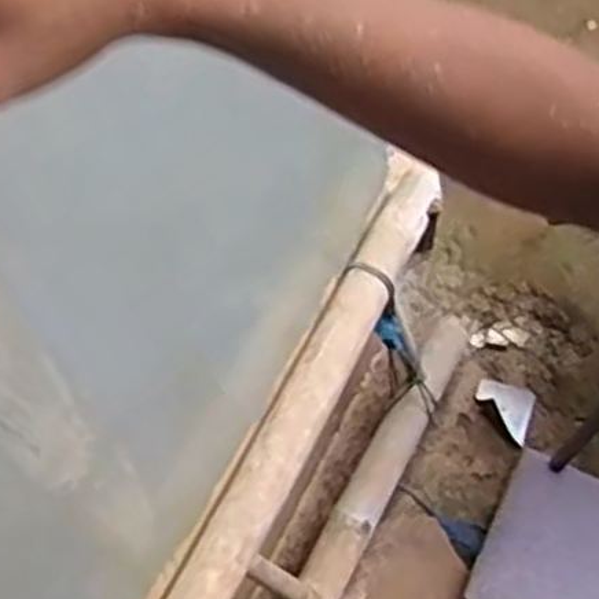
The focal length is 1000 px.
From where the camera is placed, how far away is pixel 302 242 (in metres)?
1.246

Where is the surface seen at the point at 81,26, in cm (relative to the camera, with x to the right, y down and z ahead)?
(-7.3, -9.2, 34.0)

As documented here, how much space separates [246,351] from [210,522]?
0.677ft

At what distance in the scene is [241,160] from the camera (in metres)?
1.122

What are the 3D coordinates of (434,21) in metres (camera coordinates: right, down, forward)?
(0.054, -0.110, 0.389)

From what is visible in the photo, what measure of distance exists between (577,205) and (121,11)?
21.0 centimetres

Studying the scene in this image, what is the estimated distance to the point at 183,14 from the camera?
0.347m

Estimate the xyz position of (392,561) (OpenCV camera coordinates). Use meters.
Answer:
(0.145, 0.401, 1.558)

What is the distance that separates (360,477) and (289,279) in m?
0.474

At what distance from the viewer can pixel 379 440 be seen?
5.301ft

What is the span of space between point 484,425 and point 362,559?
1.077 ft

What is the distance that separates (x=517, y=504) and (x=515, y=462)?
0.302 ft

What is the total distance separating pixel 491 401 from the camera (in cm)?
171.7

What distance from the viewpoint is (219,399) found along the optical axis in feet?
3.712

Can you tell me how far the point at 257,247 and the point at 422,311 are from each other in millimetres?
746

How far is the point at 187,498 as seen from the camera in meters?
1.132

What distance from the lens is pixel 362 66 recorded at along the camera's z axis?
38.0cm

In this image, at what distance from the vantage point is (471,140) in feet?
1.359
